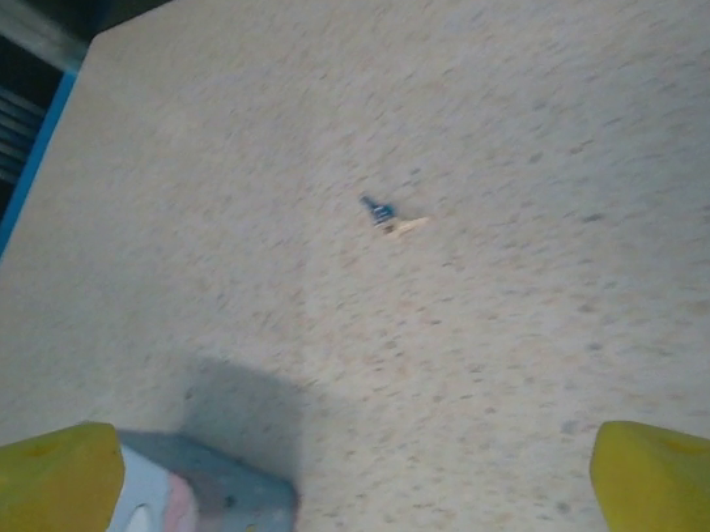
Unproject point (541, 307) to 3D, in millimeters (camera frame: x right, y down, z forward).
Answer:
(88, 20, 243)

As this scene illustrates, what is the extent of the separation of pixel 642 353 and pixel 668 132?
0.103m

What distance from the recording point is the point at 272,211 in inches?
14.77

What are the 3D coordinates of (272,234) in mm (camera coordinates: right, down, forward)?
(-59, -23, 367)

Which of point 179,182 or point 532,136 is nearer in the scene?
point 532,136

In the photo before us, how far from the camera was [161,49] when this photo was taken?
0.580 metres

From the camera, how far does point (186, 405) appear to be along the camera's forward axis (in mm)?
361

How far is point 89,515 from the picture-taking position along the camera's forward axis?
85mm

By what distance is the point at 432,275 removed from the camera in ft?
0.926

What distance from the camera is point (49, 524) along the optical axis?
0.075m

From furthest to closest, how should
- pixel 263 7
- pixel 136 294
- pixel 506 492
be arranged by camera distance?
1. pixel 263 7
2. pixel 136 294
3. pixel 506 492

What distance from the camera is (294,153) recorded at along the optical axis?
381mm

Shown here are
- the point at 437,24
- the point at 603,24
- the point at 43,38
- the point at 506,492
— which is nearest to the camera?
the point at 506,492

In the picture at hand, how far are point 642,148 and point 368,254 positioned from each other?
15.4cm

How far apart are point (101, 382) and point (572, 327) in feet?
1.242

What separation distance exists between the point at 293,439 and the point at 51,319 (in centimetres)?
35.7

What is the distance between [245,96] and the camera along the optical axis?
44.6cm

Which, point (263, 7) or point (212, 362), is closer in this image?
point (212, 362)

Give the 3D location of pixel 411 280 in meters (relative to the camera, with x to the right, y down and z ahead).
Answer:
(0.031, 0.008, 0.288)

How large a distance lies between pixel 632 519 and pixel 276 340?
0.266m

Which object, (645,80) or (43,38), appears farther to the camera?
(43,38)

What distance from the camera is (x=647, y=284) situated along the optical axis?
0.723 feet

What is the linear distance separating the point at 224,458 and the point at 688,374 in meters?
0.252
